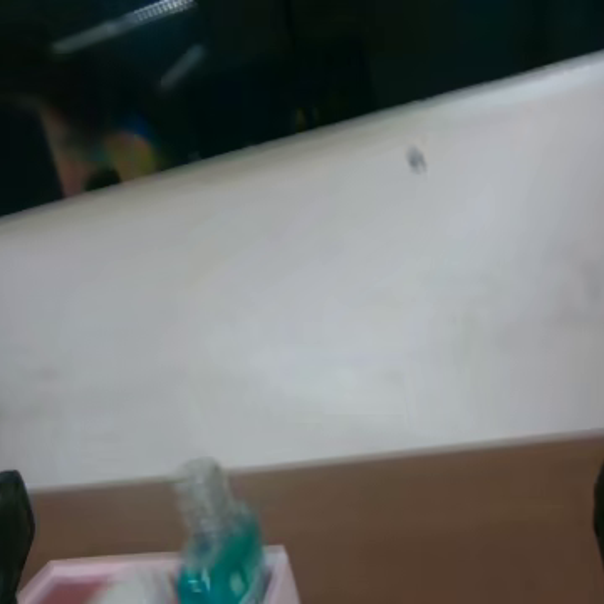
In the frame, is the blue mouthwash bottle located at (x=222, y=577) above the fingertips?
no
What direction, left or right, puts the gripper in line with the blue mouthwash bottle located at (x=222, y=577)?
left
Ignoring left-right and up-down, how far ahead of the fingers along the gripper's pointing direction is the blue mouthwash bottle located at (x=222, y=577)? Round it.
14 centimeters
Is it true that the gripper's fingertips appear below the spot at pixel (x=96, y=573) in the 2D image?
no
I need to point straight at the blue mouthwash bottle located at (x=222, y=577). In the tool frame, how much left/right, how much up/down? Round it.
left: 4 centimeters, down: 20 centimeters
